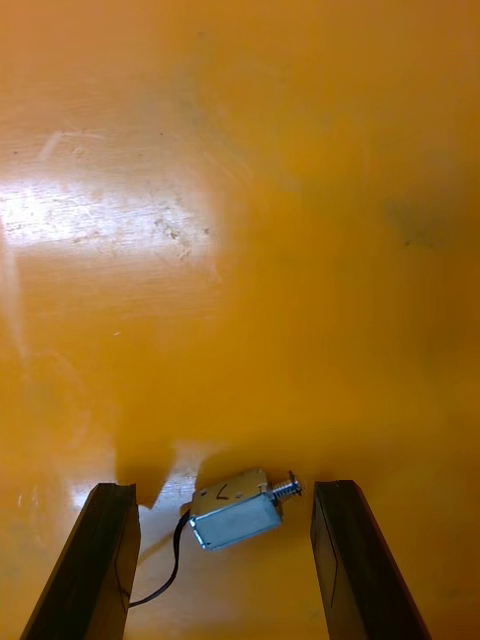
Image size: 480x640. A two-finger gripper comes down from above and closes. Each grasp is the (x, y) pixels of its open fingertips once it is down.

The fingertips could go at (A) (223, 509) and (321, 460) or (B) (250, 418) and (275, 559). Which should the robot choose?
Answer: B

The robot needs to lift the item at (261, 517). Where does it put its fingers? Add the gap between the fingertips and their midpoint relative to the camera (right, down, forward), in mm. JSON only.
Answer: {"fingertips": [[233, 435], [288, 538]], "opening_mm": 34, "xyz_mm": [8, 47, 102]}

